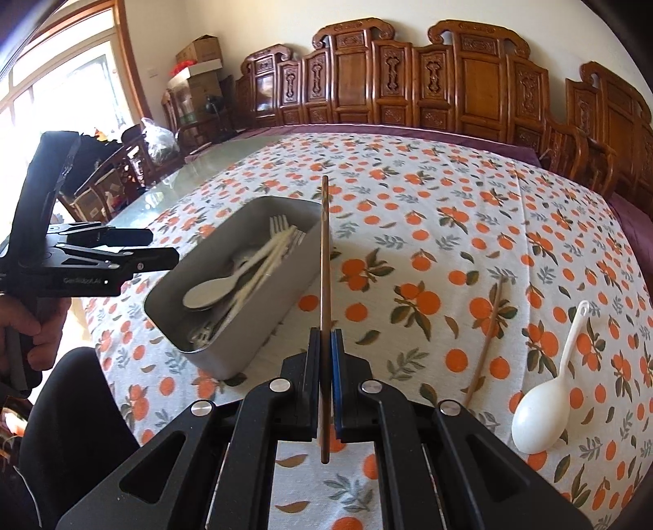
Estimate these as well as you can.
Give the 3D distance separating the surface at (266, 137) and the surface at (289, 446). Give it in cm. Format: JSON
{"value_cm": 94.5}
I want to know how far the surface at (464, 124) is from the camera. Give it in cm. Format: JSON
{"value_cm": 90.7}
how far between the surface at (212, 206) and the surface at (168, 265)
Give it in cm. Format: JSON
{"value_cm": 32.9}
